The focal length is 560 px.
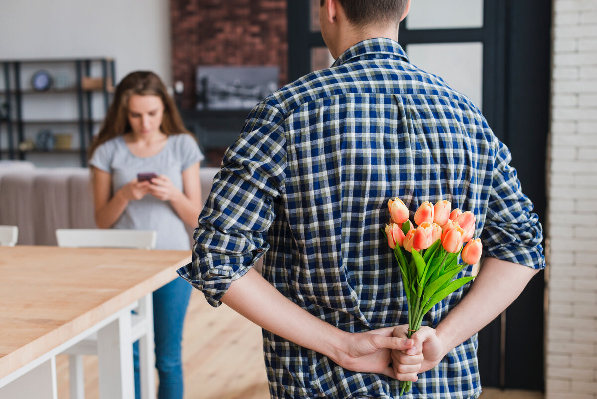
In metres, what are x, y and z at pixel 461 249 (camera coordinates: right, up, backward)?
(0.25, -0.08, -0.84)

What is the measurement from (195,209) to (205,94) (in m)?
6.68

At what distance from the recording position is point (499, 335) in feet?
8.50

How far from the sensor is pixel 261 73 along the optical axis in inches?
329

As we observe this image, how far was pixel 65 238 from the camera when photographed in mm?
2211

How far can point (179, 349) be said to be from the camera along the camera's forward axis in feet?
6.68

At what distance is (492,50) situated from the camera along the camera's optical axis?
96.9 inches

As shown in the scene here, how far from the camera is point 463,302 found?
3.02 feet

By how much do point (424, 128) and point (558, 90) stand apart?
1794 mm

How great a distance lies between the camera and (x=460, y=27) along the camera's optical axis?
2.47 meters

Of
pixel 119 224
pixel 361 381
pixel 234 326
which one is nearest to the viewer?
pixel 361 381

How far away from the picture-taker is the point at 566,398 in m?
2.44

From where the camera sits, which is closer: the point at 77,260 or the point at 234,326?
the point at 77,260

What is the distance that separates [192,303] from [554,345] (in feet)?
8.31

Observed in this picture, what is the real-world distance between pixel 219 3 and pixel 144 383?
7486mm

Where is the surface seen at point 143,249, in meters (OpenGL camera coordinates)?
(-0.54, -0.17, -1.93)

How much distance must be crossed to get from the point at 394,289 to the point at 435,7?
6.48 ft

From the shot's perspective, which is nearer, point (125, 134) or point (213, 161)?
point (125, 134)

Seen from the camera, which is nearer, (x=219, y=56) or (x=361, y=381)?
(x=361, y=381)

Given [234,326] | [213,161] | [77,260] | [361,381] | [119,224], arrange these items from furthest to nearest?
[213,161] → [234,326] → [119,224] → [77,260] → [361,381]

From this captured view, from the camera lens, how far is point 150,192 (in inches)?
81.8

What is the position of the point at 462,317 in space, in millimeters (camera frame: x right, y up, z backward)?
(265, -190, -902)

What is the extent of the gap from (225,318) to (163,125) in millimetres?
1816
